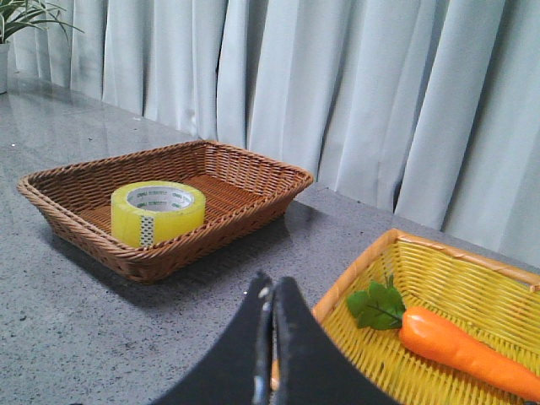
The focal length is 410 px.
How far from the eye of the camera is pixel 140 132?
37.02 inches

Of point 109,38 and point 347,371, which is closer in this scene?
point 347,371

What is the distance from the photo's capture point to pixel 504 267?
0.43 m

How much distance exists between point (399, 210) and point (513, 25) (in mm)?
305

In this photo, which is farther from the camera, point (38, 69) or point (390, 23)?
point (38, 69)

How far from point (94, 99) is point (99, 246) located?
899 millimetres

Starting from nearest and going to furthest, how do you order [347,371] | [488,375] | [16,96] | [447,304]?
1. [347,371]
2. [488,375]
3. [447,304]
4. [16,96]

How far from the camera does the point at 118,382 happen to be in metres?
0.33

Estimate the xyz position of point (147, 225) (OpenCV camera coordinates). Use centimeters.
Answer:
(-13.7, 3.5, 45.0)

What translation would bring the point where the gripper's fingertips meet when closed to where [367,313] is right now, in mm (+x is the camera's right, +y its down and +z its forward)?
(87, 80, 271)

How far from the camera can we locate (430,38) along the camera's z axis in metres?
0.60

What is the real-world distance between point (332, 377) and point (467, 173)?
63.2cm

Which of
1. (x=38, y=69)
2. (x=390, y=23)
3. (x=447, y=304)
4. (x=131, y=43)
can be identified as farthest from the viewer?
(x=38, y=69)

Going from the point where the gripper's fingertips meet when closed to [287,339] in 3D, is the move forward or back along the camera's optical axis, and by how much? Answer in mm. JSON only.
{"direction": "back", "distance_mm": 35}

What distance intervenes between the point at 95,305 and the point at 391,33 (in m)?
0.53

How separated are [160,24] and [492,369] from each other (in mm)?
899

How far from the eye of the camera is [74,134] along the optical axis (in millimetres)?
867

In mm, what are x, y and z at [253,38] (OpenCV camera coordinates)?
(-38, -299, 798)

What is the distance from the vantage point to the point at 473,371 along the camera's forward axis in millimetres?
353

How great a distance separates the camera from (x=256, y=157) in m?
0.67

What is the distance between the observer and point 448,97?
1.945 feet

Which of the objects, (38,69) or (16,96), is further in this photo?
(38,69)

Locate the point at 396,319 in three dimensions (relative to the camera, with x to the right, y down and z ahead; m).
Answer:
(0.117, 0.119, 0.394)

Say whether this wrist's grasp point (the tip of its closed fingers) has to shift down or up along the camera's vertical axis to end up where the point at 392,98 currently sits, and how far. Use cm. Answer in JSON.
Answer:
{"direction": "up", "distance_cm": 17.8}

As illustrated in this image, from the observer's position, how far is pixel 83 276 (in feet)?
1.46

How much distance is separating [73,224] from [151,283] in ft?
0.32

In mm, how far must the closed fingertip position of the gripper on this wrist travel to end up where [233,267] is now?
382
